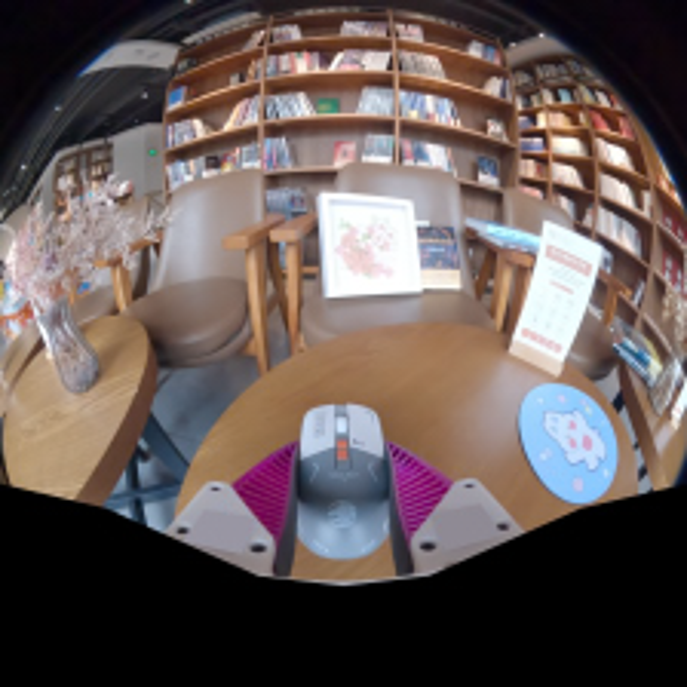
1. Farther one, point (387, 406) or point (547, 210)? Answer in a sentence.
Point (547, 210) is further.
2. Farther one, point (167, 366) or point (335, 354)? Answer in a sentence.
Point (167, 366) is further.
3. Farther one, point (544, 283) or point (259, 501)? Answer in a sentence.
Point (544, 283) is further.
